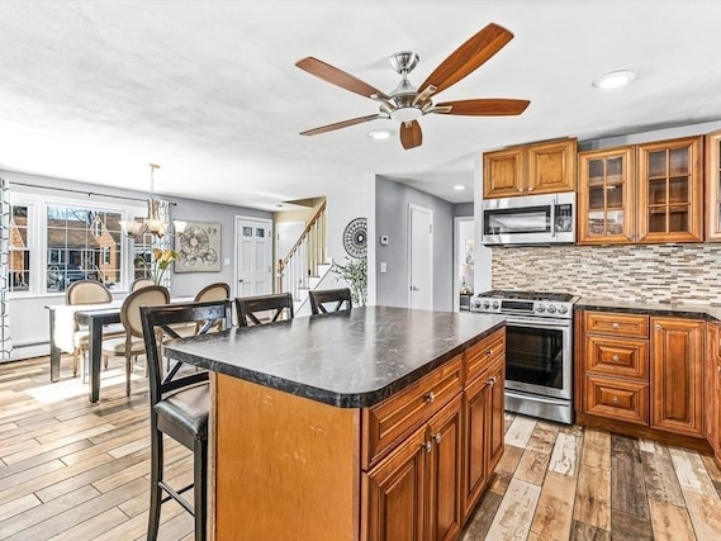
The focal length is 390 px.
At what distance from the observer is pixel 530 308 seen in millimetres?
3121

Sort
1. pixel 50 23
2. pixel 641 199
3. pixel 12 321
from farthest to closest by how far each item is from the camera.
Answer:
1. pixel 12 321
2. pixel 641 199
3. pixel 50 23

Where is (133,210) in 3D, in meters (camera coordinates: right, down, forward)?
(-3.47, -0.91, 5.96)

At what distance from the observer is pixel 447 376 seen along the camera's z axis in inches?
59.0

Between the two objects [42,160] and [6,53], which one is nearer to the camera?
[6,53]

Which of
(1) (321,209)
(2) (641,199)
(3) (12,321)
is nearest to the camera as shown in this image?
(2) (641,199)

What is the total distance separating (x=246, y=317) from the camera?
2161 mm

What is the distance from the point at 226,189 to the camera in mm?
5866

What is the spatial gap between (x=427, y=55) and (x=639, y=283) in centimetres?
268

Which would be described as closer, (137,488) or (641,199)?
(137,488)

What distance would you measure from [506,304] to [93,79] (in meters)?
3.25

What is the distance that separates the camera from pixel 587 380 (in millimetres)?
2983

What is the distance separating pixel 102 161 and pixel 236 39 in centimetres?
316

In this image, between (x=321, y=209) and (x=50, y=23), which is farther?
(x=321, y=209)

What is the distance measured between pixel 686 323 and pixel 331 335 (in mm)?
2447

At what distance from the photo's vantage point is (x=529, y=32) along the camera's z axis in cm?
186

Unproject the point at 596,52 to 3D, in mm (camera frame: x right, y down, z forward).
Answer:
(1203, -1114, 2042)

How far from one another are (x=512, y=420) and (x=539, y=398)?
0.27 meters

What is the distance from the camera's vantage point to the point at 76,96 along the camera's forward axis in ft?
8.43

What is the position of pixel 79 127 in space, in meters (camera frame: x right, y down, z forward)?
(-2.28, -1.16, 3.15)

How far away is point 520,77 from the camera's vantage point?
91.2 inches

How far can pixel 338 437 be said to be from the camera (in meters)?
1.04

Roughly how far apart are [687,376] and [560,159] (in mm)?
1841
